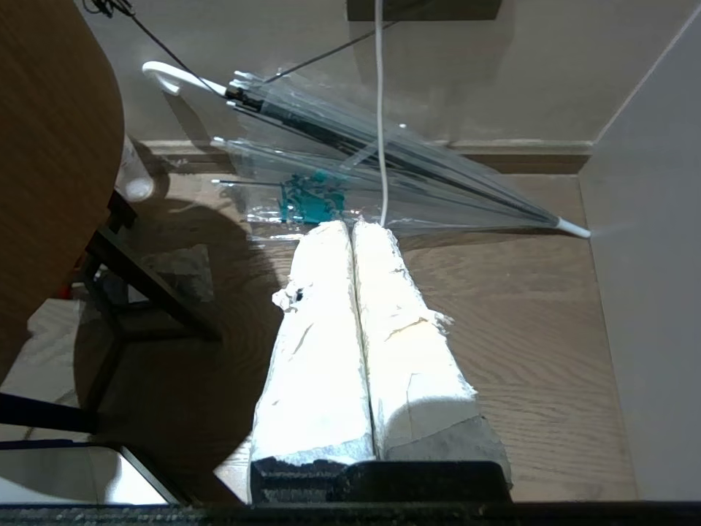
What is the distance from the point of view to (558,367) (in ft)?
2.39

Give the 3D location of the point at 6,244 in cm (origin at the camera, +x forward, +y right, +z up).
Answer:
(25.5, -20.0, 1.1)

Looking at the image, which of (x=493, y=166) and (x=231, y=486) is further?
(x=493, y=166)

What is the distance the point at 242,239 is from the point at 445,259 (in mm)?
348

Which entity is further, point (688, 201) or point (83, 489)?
point (688, 201)

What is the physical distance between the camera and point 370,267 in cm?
9.4

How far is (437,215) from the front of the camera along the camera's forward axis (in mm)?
758

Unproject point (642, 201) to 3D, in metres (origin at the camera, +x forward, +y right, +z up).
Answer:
(0.659, 0.388, 0.082)

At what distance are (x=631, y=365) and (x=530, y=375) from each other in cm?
13.0

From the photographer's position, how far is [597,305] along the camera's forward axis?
2.497 ft

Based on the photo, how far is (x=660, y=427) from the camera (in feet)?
2.01

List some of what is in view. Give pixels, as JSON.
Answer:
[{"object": "clear folded umbrella", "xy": [395, 161]}]

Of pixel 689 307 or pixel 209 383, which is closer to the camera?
pixel 689 307

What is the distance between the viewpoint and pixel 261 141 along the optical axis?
2.284 feet

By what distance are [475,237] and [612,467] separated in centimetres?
38.4

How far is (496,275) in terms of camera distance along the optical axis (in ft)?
2.56

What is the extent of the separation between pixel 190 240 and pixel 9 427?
15.85 inches

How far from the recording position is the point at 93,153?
1.006 feet
